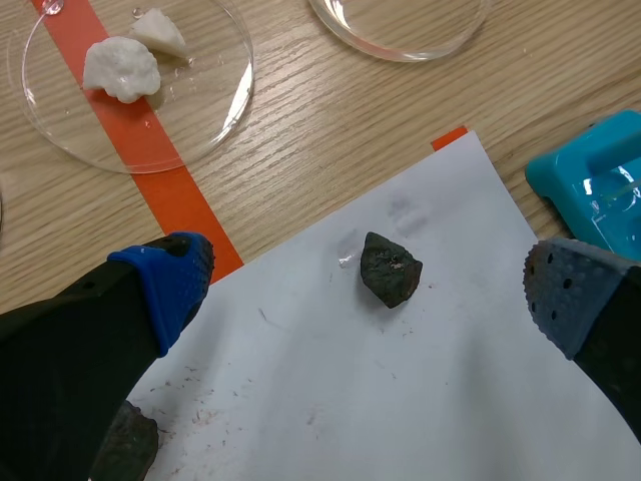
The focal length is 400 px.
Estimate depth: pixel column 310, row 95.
169 mm
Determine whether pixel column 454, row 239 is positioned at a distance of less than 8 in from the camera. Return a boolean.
true
